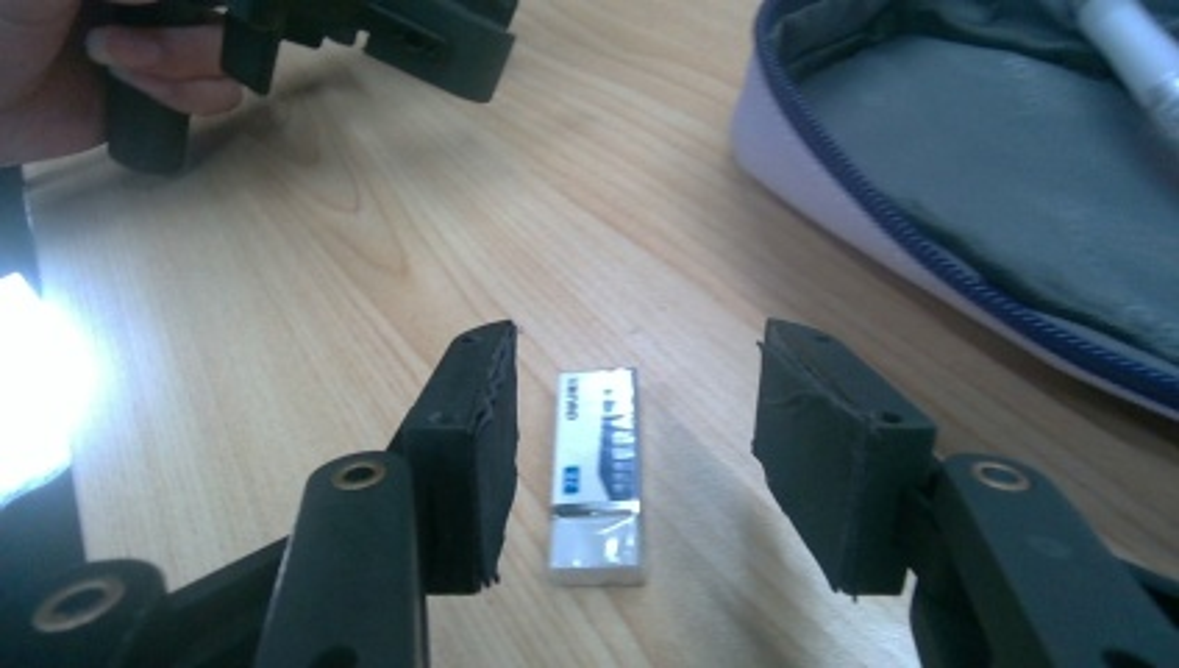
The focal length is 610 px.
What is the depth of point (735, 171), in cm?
18.5
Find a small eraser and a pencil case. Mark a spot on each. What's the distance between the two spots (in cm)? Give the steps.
Small eraser: pixel (596, 538), depth ≈ 11.3 cm
Pencil case: pixel (944, 129), depth ≈ 16.7 cm
Gap in the image plane ≈ 13.6 cm
Depth gap = 16.7 − 11.3 = 5.4 cm
Total distance = √(gap in the image plane² + depth gap²) = √(13.6² + 5.4²) = 14.6 cm
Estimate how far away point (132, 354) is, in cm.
17.9
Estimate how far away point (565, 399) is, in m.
0.132
